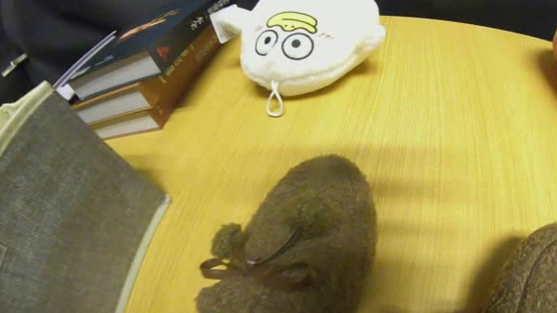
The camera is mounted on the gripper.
Along the viewing direction, how far away is the white plush toy at <305, 38>? A rough figure will do. Tell me briefly.
Answer: Approximately 28 cm.
Please compare the wooden table at <452, 140> and the spot at pixel <380, 60> and say which is nearer to the camera. Tell me briefly.
Answer: The wooden table at <452, 140> is closer.
What's the depth of the spot at pixel <158, 276> in this frame? A rough figure will do. Tell me briefly.
Answer: Estimated at 24 cm.
For the log: distance between the white plush toy at <305, 38> and the wooden table at <452, 140>? A rough figure will do. Tell me briefly.
Answer: Approximately 18 cm.
How far back from the lens is the spot at pixel <126, 248>? A rough figure will do. Tell me briefly.
Answer: The depth is 23 cm.
please estimate depth for the spot at pixel <376, 9>
A rough figure will do. Tell me briefly.
Answer: 32 cm or so.
